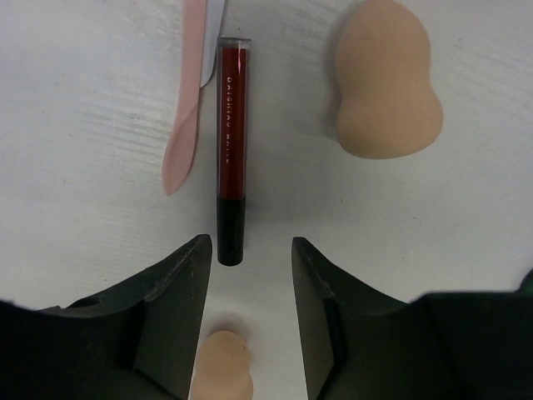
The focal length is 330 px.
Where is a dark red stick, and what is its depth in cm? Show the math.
Position in the image: (231, 151)
Endpoints: (228, 266), (234, 38)
Size in pixels = sqrt((234 - 228)^2 + (266 - 38)^2) = 228 px
Actual size: about 10.2 cm
Depth = focal length * actual size / size in pixels = 330 * 10.2 / 228 = 14.8 cm
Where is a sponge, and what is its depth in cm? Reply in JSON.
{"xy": [385, 79], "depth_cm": 10.8}
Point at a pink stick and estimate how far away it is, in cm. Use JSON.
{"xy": [186, 108], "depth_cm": 13.6}
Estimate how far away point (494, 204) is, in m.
0.167
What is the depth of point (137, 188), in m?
0.152
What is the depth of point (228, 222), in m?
0.152
